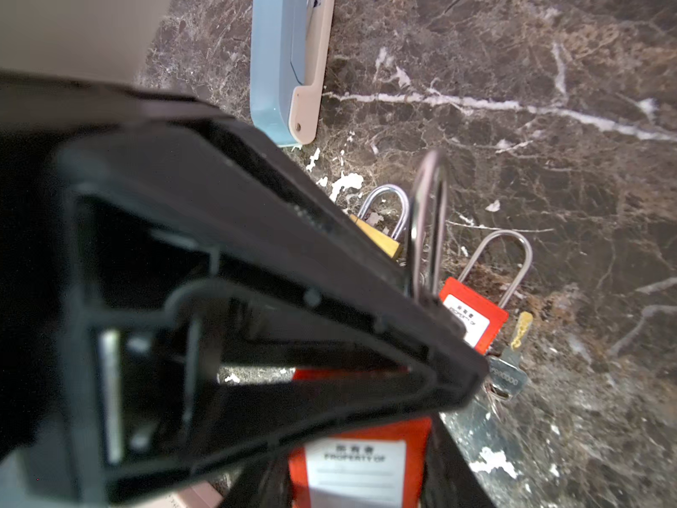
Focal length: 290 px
If the camera were rotated 180 degrees about its viewing axis, would the key at (508, 378) appear to the right of the gripper?
No.

Using clock directions with 12 straight ahead, is the red padlock at (483, 316) nearer 3 o'clock or 9 o'clock for someone in front of the camera facing it?
9 o'clock.

If the gripper must avoid moving toward the key at (508, 378), should it shift left or right in the camera image?
Left.

